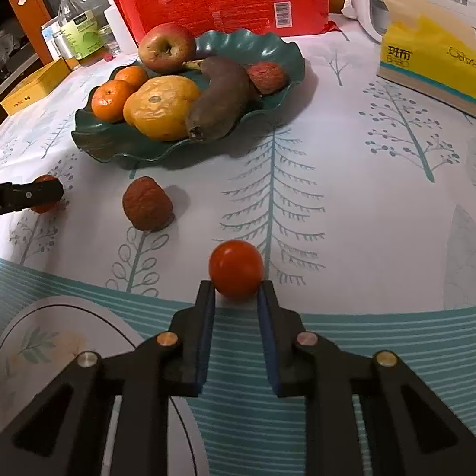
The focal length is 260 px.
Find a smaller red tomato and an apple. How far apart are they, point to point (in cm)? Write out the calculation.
Smaller red tomato: pixel (235, 264), depth ≈ 11.0 cm
Apple: pixel (168, 45), depth ≈ 24.1 cm
Gap across the image ≈ 22.4 cm
Depth gap = 24.1 − 11.0 = 13.1 cm
Total distance = √(gap across the image² + depth gap²) = √(22.4² + 13.1²) = 25.9 cm
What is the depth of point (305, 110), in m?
0.204
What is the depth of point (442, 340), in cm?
9.7
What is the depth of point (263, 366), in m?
0.113
